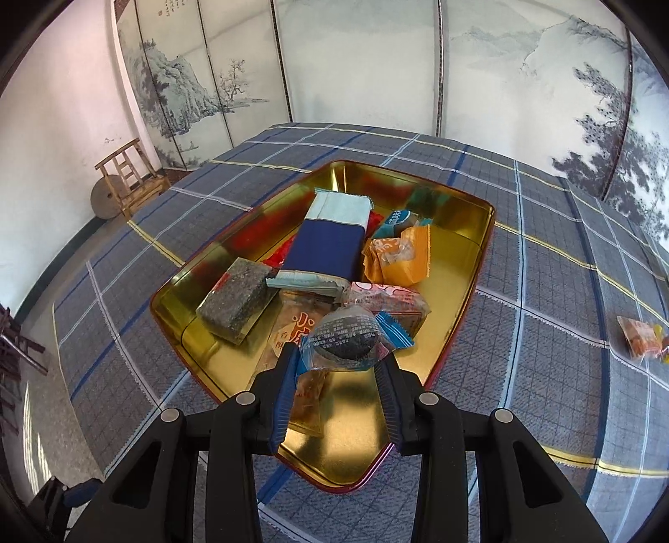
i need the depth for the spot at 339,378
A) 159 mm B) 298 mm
A
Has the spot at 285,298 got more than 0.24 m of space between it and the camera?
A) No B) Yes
A
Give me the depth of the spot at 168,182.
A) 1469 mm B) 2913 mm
A
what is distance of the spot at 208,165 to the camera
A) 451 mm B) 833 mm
A
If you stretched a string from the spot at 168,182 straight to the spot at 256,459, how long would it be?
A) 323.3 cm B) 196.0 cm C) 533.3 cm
B
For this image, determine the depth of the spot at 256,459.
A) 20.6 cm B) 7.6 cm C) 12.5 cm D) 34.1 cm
C
